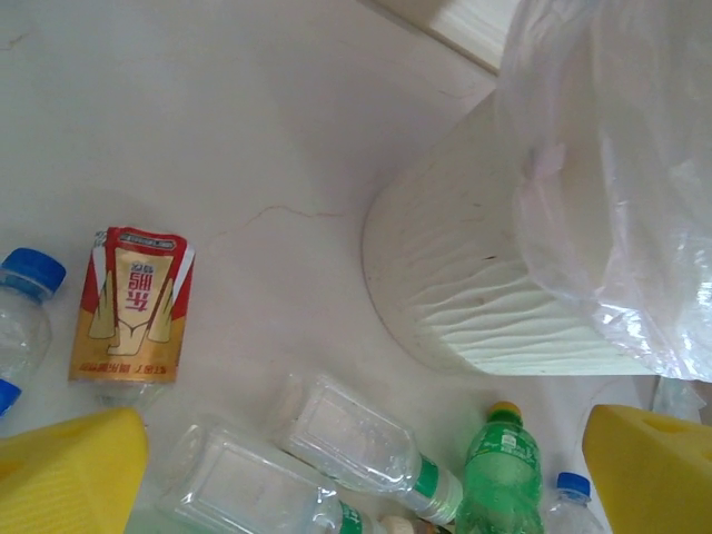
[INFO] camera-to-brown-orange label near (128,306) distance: 9.6 in
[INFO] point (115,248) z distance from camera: 9.9 in
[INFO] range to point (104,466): 3.2 in
